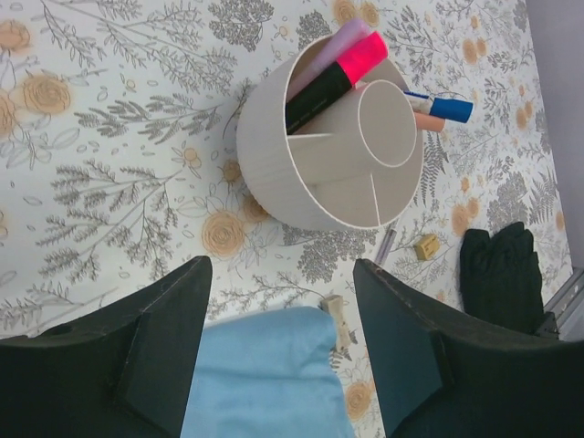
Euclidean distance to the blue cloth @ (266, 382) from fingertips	0.19m
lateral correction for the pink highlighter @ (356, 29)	0.05m to the right
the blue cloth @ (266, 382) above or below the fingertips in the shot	below
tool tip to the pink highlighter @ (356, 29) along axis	0.17m
